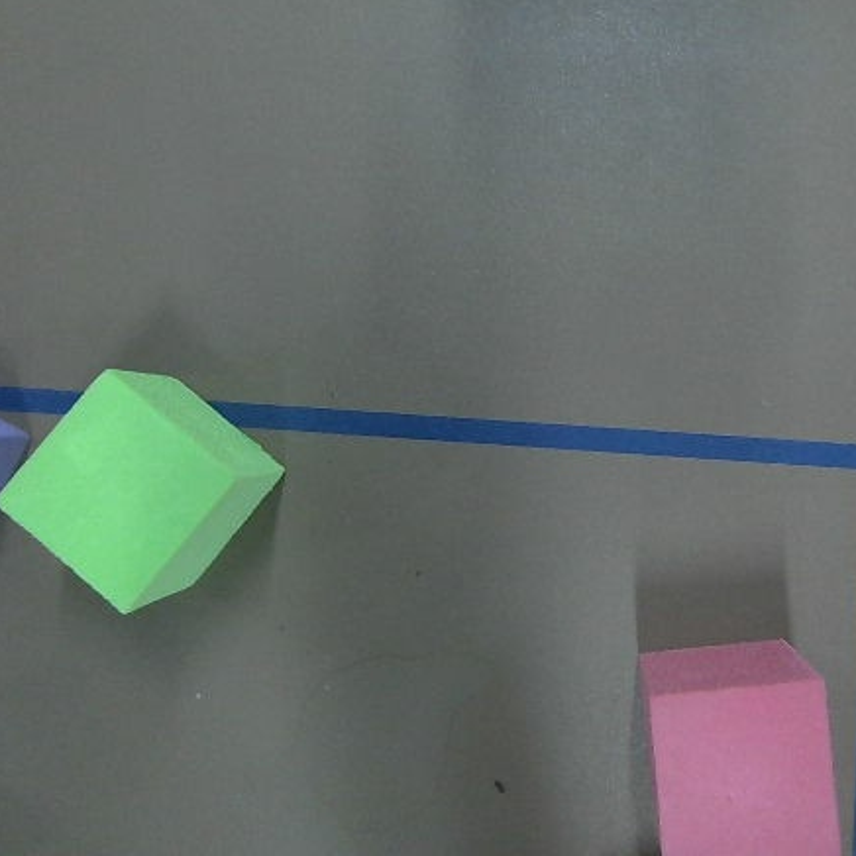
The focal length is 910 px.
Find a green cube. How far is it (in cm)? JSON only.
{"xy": [146, 481], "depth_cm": 31.2}
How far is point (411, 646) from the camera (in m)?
0.364
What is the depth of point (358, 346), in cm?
37.0
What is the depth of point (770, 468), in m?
0.364
